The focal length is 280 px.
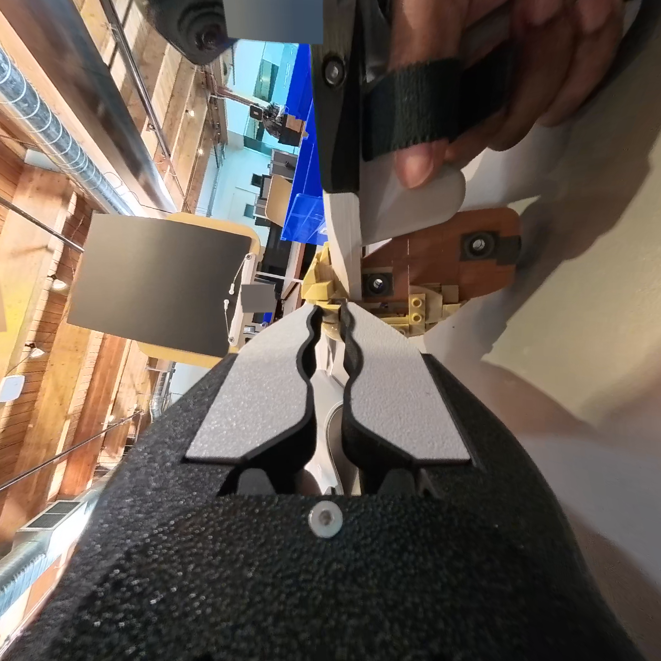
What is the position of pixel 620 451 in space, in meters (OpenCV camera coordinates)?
(0.095, 0.040, 0.090)

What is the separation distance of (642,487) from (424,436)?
77mm

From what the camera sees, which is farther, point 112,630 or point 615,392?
point 615,392

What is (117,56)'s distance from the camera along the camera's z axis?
370.7cm

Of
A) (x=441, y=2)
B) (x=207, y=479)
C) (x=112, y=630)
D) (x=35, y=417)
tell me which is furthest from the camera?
(x=35, y=417)

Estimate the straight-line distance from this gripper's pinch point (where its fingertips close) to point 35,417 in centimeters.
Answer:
529.8

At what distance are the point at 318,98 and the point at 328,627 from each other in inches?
5.35

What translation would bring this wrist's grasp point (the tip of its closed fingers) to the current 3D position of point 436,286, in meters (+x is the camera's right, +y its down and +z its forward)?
(0.054, -0.011, -0.003)

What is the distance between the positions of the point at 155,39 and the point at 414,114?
6841 mm

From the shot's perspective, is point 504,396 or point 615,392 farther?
point 504,396

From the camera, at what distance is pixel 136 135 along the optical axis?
274.4 centimetres

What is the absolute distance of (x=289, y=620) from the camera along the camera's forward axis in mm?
39

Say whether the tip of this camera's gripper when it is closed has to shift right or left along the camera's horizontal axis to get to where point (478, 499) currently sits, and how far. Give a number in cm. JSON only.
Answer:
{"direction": "right", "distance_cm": 3.0}

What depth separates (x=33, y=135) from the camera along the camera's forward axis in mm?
2043

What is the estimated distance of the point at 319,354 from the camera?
431 mm

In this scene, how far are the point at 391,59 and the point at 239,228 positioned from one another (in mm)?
607

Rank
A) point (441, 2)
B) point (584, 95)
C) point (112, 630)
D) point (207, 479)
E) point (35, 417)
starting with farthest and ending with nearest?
point (35, 417)
point (584, 95)
point (441, 2)
point (207, 479)
point (112, 630)

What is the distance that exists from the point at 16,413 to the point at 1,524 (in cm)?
129.8

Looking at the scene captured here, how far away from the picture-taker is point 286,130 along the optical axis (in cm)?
257.2

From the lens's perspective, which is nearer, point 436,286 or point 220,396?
point 220,396

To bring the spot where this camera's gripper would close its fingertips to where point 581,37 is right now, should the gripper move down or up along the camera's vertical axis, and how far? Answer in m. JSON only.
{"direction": "up", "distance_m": 0.097}

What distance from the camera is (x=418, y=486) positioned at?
61mm

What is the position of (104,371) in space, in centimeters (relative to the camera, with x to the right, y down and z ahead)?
(-396.8, 72.9, 487.6)

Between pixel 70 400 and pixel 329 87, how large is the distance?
517.2 centimetres

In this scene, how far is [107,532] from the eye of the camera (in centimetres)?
5.0

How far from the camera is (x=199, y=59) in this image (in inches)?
5.73

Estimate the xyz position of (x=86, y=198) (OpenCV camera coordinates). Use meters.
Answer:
(-2.876, -1.561, 3.270)
